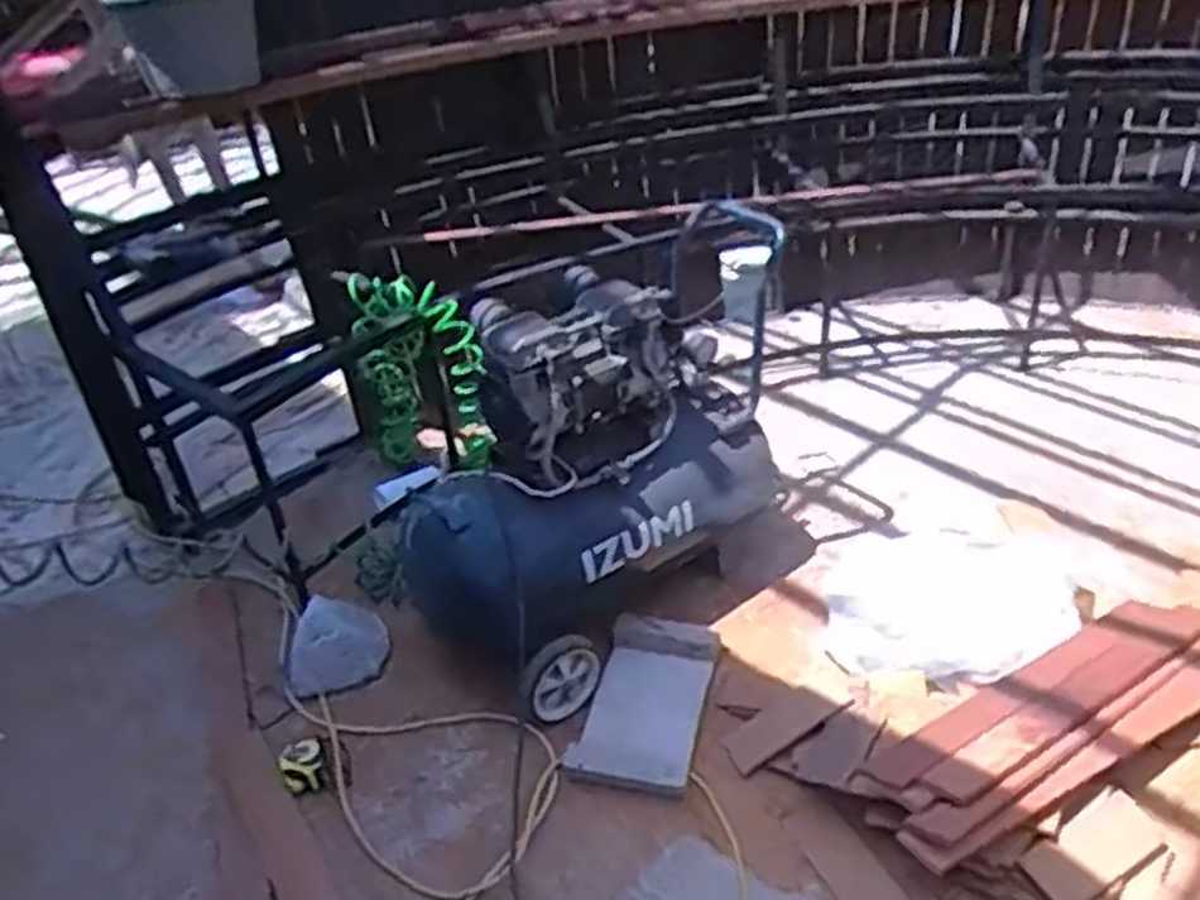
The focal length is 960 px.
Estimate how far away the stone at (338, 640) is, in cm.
158.5
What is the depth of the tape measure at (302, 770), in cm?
143.3
